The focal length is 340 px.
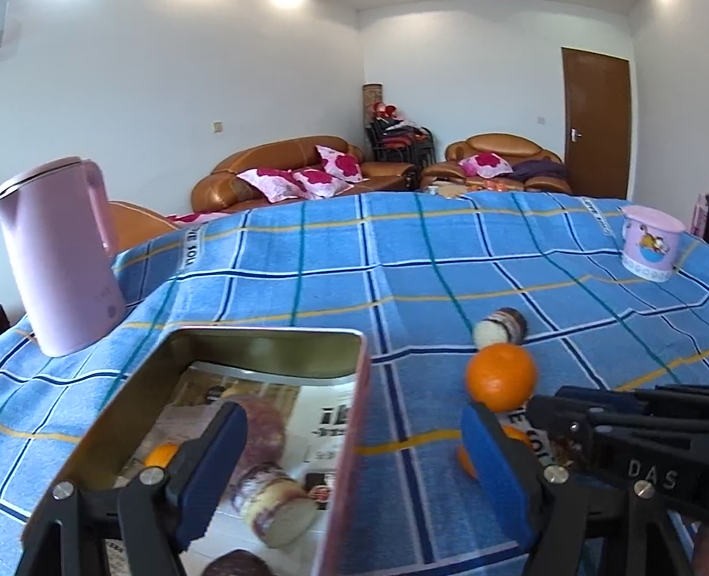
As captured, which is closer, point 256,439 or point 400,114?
point 256,439

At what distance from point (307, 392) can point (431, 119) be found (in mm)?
4419

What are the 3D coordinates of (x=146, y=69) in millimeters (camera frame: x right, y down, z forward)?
(-1475, -1622, 1712)

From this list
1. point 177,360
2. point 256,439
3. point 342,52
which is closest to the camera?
point 256,439

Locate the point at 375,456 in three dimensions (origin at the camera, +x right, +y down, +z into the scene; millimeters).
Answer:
(12, 95, 174)

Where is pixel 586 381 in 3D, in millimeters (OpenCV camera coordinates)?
(172, 65, 200)

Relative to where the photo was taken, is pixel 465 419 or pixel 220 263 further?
pixel 220 263

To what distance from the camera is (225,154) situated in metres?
2.528

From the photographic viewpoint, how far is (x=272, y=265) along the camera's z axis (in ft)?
1.282

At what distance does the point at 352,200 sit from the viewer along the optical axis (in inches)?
17.95

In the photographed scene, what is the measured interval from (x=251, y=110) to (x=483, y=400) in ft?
10.306

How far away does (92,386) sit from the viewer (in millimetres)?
225

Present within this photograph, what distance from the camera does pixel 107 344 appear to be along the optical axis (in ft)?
0.924

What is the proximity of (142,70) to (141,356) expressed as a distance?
2.538 metres

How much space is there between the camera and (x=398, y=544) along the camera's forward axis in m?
0.123

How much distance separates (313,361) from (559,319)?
0.734 ft

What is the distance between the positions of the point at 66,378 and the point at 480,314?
0.420 metres

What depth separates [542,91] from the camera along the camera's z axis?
121.36 inches

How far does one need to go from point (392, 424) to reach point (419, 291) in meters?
0.167

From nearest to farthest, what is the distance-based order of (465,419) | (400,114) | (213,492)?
(213,492), (465,419), (400,114)

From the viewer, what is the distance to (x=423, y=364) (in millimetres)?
236

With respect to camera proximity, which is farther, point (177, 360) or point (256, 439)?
point (177, 360)

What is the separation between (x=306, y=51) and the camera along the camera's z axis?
3022mm
